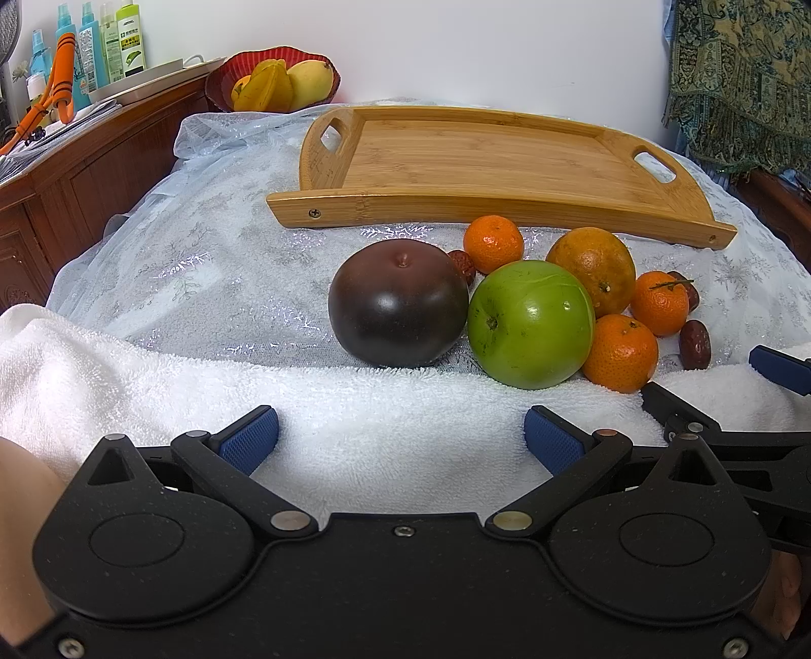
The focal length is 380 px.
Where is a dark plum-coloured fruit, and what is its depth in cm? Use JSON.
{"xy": [398, 302], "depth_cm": 15.8}
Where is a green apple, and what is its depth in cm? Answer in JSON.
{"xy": [530, 324], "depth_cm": 14.3}
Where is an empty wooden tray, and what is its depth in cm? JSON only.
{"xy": [497, 151], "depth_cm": 34.5}
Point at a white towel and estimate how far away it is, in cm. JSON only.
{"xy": [177, 385], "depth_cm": 15.9}
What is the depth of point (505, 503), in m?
0.126
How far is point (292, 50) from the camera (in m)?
0.543
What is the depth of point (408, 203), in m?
0.236
